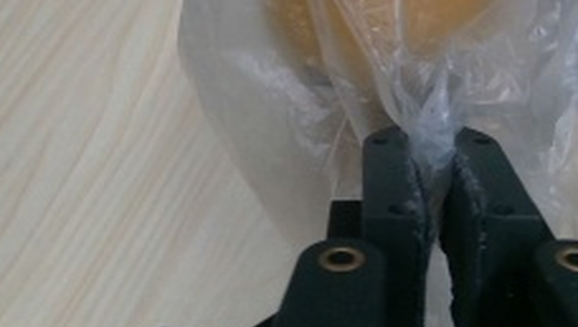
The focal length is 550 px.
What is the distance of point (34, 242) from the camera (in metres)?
0.265

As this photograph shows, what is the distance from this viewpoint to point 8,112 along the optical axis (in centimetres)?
30.0

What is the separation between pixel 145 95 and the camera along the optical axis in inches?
11.25

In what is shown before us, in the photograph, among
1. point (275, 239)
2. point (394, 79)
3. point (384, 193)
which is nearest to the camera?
point (384, 193)

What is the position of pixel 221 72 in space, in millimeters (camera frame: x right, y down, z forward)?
(-21, -29, 179)

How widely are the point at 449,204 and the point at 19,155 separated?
249 millimetres

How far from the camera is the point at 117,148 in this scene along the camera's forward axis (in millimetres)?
276

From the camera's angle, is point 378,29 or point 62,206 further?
point 62,206

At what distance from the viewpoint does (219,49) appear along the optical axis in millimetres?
179

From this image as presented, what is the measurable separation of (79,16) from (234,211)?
153 mm

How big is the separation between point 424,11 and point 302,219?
0.261ft

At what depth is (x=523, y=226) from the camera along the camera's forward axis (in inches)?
2.93

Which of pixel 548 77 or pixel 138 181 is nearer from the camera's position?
pixel 548 77

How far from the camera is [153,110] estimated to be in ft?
0.923

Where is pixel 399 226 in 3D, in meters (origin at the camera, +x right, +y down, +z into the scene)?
(0.016, 0.009, 0.078)

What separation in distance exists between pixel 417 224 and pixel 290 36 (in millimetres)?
101

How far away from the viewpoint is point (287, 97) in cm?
16.8

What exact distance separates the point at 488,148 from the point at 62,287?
21.0 cm

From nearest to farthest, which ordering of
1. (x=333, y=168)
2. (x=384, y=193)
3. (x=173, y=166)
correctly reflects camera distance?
(x=384, y=193) < (x=333, y=168) < (x=173, y=166)

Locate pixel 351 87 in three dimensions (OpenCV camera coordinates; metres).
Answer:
(0.015, -0.019, 0.133)

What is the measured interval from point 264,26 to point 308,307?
4.76 inches

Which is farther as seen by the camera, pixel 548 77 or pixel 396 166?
pixel 548 77

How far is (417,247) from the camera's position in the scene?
7.8 cm
